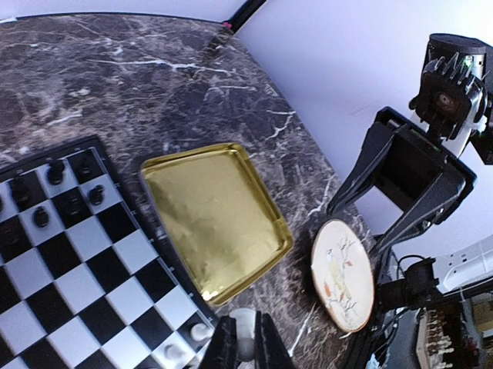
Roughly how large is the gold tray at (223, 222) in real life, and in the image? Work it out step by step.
Physical size ~ 18.1 cm
Edges: (185, 152), (255, 280)
Size in the image = sqrt((255 - 185)**2 + (280 - 152)**2) = 146 px
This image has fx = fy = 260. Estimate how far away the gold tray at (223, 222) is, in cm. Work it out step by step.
Depth = focal length * physical size / size in the image = 260 * 18.1 / 146 = 32.2 cm
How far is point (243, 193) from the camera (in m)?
0.36
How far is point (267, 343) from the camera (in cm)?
6.9
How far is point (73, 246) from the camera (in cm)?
18.7
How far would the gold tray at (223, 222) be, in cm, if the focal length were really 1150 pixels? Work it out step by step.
Depth = focal length * physical size / size in the image = 1150 * 18.1 / 146 = 142.6 cm
